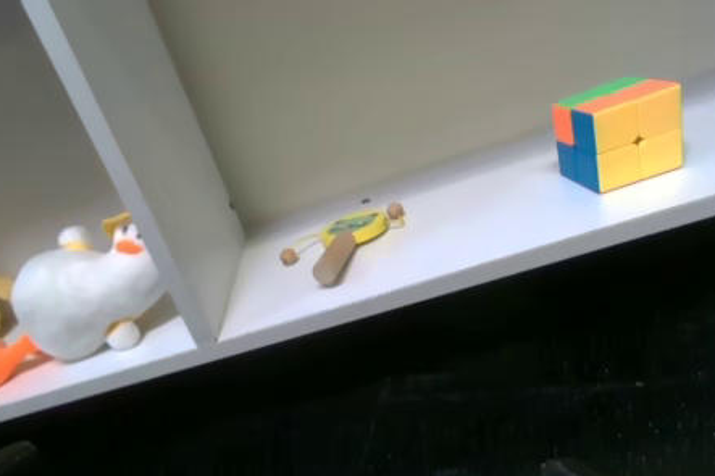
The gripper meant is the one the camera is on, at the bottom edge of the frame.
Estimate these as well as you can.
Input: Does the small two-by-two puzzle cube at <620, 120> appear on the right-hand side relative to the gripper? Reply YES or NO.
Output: YES
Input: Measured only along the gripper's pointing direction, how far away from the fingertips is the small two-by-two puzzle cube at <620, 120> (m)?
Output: 0.243 meters
